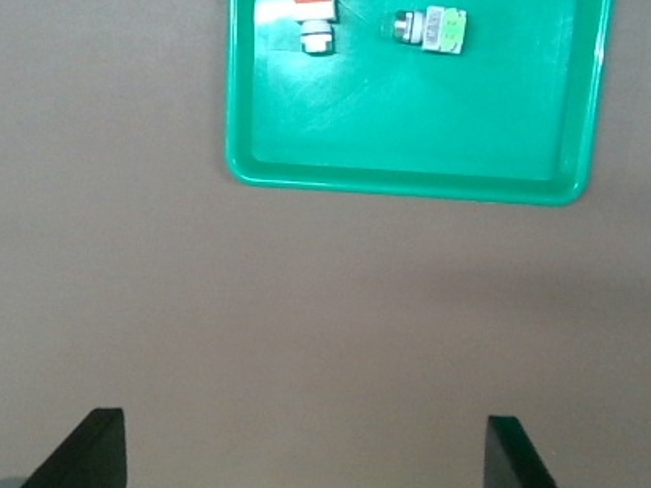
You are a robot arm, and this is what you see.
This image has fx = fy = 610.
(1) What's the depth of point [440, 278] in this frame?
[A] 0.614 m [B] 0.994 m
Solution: A
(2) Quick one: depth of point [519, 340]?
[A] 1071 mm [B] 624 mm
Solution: B
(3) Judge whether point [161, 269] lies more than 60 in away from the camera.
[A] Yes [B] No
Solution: B
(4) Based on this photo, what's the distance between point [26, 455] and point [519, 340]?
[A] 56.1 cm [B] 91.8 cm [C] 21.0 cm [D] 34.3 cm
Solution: A
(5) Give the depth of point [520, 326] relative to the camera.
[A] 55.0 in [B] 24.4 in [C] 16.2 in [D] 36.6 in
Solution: B
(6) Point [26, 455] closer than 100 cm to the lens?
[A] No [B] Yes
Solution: B
